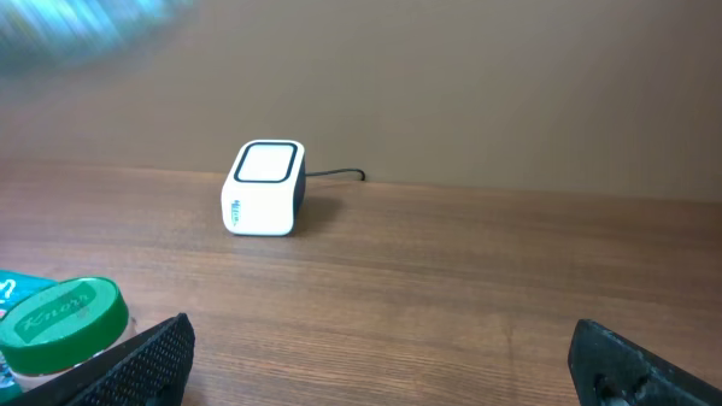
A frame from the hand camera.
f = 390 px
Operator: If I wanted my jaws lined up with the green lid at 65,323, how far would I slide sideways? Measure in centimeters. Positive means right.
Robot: -19.7
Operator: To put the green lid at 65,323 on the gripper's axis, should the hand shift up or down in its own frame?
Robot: down
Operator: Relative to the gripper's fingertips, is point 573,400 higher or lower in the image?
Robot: lower
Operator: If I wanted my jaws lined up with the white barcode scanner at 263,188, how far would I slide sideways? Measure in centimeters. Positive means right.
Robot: -14.8
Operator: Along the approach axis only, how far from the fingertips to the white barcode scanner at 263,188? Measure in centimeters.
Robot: 36.6
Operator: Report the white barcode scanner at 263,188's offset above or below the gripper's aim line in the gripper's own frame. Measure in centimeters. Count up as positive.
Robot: -12.2
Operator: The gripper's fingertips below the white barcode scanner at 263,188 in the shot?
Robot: yes
